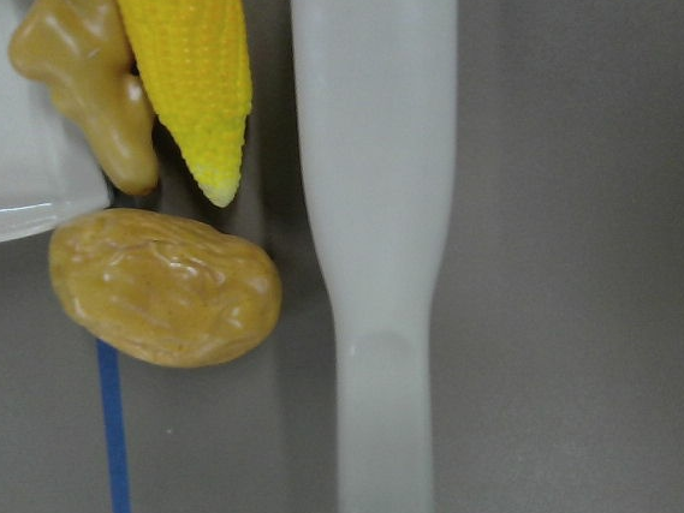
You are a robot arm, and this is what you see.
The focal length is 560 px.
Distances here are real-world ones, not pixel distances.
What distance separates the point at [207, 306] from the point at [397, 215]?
about 11.3 centimetres
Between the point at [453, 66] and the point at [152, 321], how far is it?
about 14.8 centimetres
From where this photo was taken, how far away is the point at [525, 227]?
about 24.3 centimetres
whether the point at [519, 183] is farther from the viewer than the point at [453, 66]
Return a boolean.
true
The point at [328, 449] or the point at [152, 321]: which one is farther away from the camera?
the point at [328, 449]
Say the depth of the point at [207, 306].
about 21.6 centimetres
